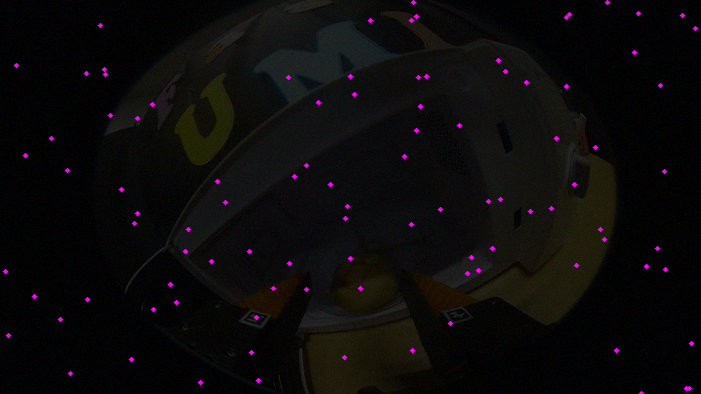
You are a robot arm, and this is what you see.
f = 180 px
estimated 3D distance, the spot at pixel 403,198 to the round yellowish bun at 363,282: 21 centimetres.
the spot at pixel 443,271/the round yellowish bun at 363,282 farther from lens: The spot at pixel 443,271.
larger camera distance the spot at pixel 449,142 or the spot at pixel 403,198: The spot at pixel 403,198.
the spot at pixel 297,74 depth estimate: 32 centimetres.
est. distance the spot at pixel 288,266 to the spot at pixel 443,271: 24 centimetres.
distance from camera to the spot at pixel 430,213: 25 centimetres.
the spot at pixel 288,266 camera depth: 27 centimetres.
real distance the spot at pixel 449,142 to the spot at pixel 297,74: 45 centimetres.
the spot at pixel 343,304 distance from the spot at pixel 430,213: 19 centimetres.
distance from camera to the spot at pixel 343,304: 14 centimetres.
